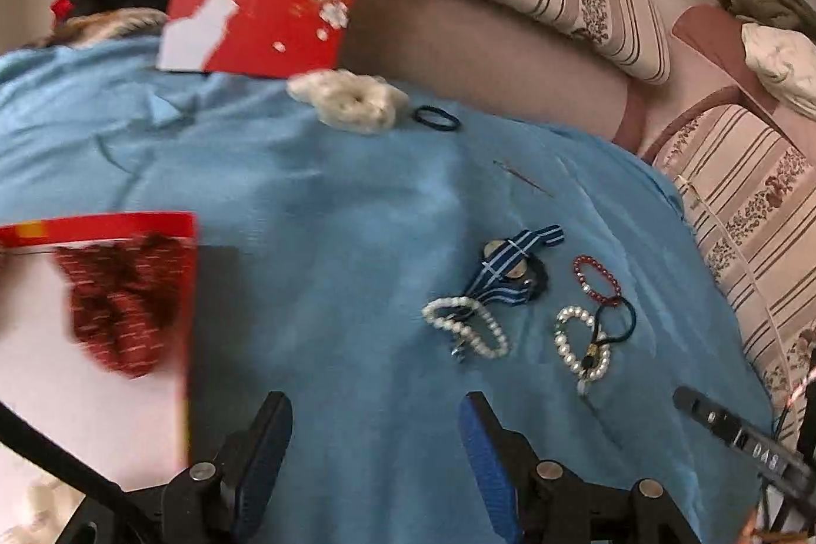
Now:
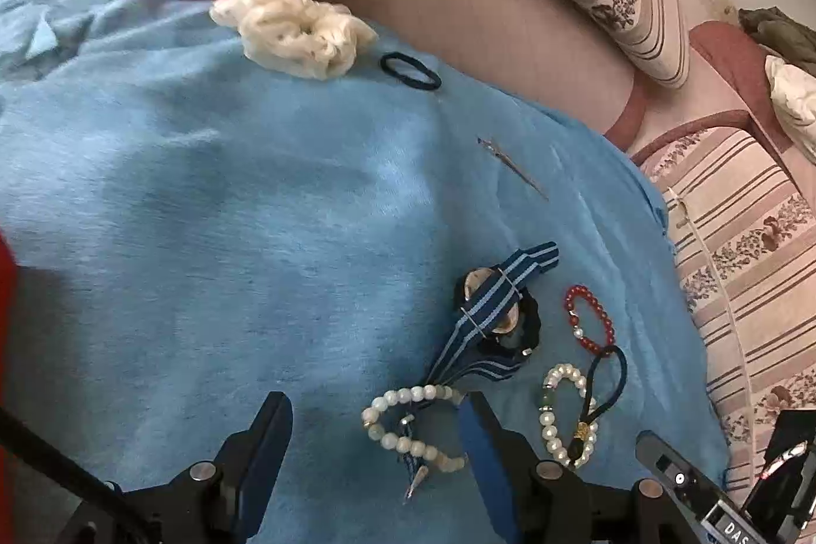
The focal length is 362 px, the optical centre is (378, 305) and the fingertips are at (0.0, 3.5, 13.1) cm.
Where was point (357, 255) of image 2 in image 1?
[412, 234]
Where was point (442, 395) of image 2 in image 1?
[472, 305]
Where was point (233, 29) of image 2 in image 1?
[308, 103]
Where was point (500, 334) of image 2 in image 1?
[512, 278]
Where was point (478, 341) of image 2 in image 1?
[497, 281]
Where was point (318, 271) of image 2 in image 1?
[389, 244]
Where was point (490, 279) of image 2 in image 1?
[502, 246]
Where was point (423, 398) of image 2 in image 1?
[459, 304]
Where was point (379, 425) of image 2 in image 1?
[432, 314]
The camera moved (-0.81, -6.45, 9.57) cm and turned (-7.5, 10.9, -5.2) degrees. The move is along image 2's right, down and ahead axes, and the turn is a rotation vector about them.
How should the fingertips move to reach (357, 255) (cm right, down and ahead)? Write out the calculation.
Same point in image 1: (412, 234)
Lens distortion: small
Without the rotation = (412, 234) rotated by (7.5, -10.9, 5.2) degrees = (352, 184)
Disparity in y = 184 - 255 = -71 px
Pixels from centre = 184 - 305 = -121 px
Depth = (focal length · move down - pixels from centre · move ahead) / disparity = (362 · (-6.45) - (-121) · 9.57) / (-71) = (-2334.9 - (-1157.97)) / (-71) = -1176.93 / (-71) = 16.6 cm
Right of the camera = (x - centre x) · depth / focal length = (357 - 378) · 16.6 / 362 = -1.0 cm
Down from the camera = (y - centre y) · depth / focal length = (255 - 305) · 16.6 / 362 = -2.3 cm
Offset = (right, down, depth) - fingertips = (-1.0, -2.3, 16.6) - (0.0, 3.5, 13.1) = (-1.0, -5.8, 3.5) cm
Would closing now pinch that exact spot? no
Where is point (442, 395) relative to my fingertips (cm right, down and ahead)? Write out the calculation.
Same point in image 1: (472, 305)
Lens distortion: small
Without the rotation = (472, 305) rotated by (7.5, -10.9, 5.2) degrees = (403, 263)
Disparity in y = 263 - 395 = -132 px
Pixels from centre = 263 - 305 = -42 px
Depth = (focal length · move down - pixels from centre · move ahead) / disparity = (362 · (-6.45) - (-42) · 9.57) / (-132) = (-2334.9 - (-401.94)) / (-132) = -1932.96 / (-132) = 14.6 cm
Right of the camera ≈ 2.7 cm
Down from the camera ≈ 3.8 cm
Offset = (right, down, depth) - fingertips = (2.7, 3.8, 14.6) - (0.0, 3.5, 13.1) = (2.7, 0.3, 1.5) cm
Would closing now pinch that exact spot? maybe
